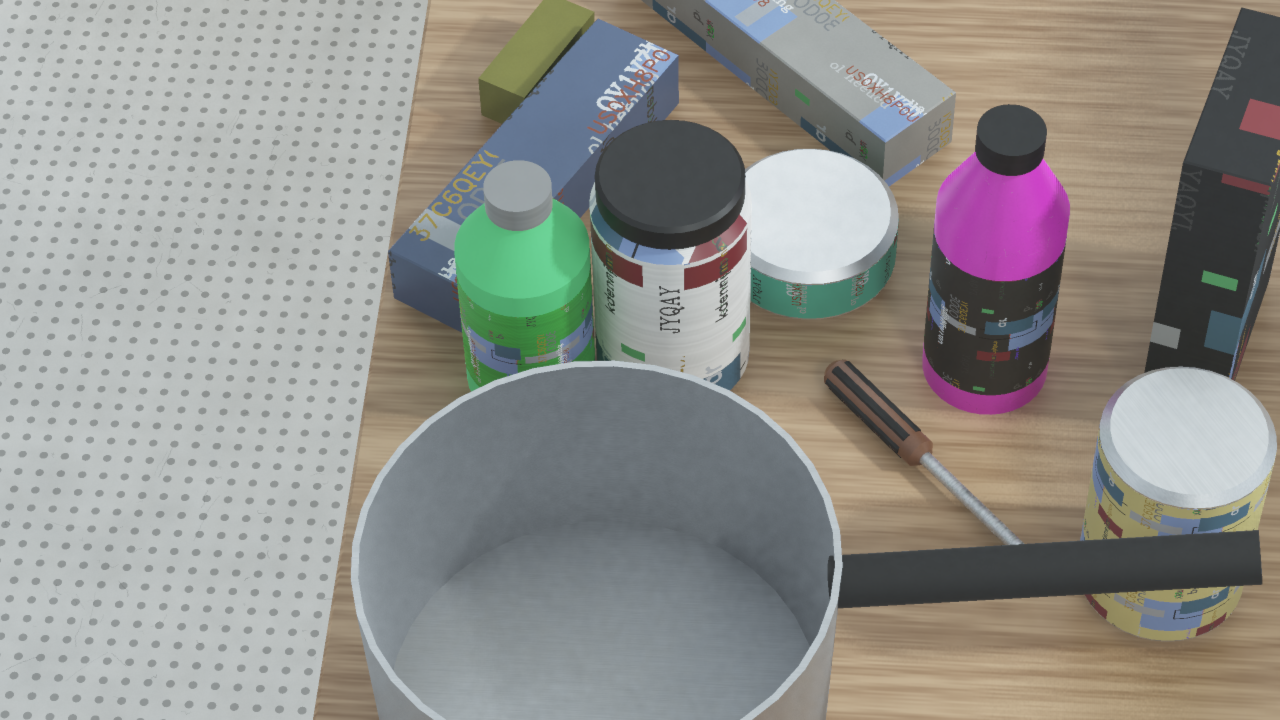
Input: is the camera less than 3 m away from the box at (1225, 211)
Reply YES or NO.
Output: YES
Input: From this vantage point, how far off is the screwdriver at (904, 437)?
Output: The depth is 1.40 m.
Input: I'm checking: the bottle at (522, 278) further than 3 m from the camera? Reply YES or NO.
Output: NO
Input: Work out how far the can at (1177, 484) is from the camera's viewpoint.
Output: About 1.27 m.
Input: Point (1166, 166) vs point (16, 71), which is nearer the lens?
Output: Point (1166, 166), I think.
Input: Which one's further back, point (245, 608) or point (475, 421)?
Output: That would be point (245, 608).
Input: Between point (132, 601) and point (561, 320), what's closest to the camera?
Output: Looks like point (561, 320).
